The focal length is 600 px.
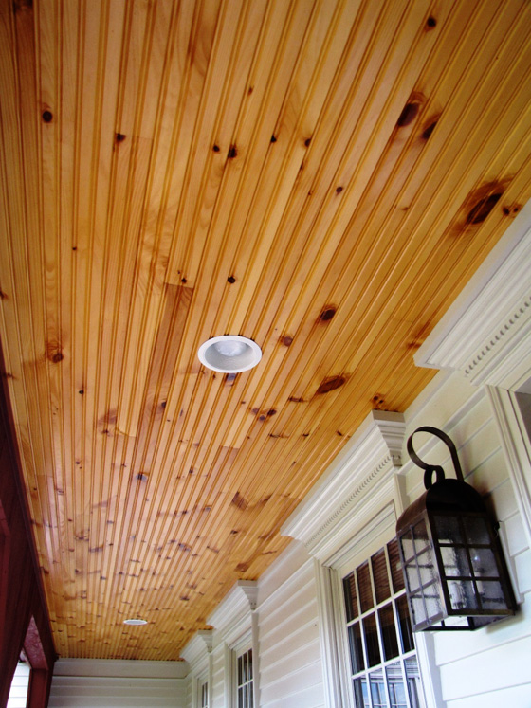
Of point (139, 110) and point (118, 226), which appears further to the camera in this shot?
point (118, 226)

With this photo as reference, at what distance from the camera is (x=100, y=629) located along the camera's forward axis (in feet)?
20.5

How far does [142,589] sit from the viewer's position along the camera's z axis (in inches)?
196

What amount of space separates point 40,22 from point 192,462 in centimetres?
221

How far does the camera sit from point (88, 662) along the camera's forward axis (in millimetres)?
7527

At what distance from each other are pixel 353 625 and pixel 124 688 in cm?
544

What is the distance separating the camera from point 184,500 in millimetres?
3490

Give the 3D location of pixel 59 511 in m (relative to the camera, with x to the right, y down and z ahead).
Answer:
(-1.23, 0.94, 3.54)

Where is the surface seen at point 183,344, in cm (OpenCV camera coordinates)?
(-32, -4, 229)

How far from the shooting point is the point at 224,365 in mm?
2404

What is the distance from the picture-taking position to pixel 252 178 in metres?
1.70

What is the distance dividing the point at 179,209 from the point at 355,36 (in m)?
0.68

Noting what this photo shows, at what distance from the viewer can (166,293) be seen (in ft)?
6.78

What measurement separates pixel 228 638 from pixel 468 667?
3947mm

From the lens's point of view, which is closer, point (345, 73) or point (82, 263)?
point (345, 73)

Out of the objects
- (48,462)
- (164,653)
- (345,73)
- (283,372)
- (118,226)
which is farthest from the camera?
(164,653)

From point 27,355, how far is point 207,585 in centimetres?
333

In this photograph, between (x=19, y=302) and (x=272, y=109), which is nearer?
(x=272, y=109)

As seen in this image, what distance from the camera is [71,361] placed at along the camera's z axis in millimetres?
2354

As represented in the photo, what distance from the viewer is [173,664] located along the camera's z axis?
7824mm

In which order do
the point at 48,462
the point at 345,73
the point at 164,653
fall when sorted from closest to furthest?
the point at 345,73, the point at 48,462, the point at 164,653

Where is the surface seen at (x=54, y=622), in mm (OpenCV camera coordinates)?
(-2126, 2704, 6000)

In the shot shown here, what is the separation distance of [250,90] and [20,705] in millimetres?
7401
